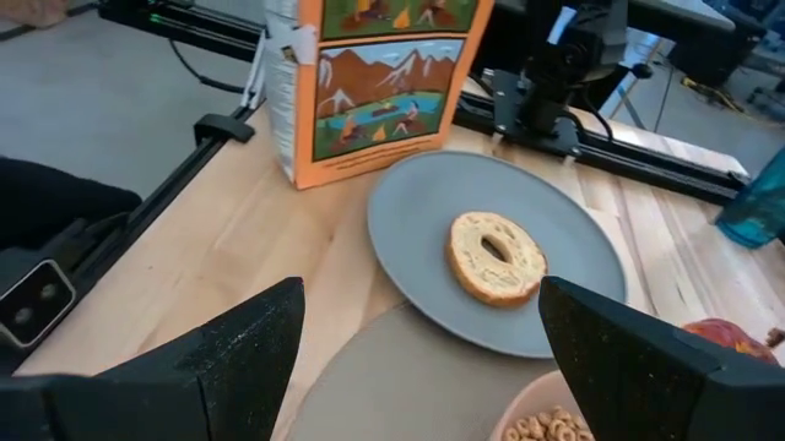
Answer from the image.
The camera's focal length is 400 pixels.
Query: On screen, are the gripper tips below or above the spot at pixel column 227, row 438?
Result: The gripper tips appear above the spot at pixel column 227, row 438 in the image.
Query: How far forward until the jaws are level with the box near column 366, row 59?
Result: Approximately 27.8 cm.
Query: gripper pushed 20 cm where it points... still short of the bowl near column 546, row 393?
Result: nope
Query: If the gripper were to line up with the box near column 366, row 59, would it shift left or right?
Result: Pretty sure it's left.
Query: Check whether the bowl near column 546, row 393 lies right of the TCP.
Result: yep
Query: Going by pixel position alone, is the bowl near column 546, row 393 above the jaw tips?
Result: Nope.
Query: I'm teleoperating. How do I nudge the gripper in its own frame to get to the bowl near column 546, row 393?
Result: It's 9.0 cm right, 13.6 cm down and 10.3 cm forward in the gripper's frame.
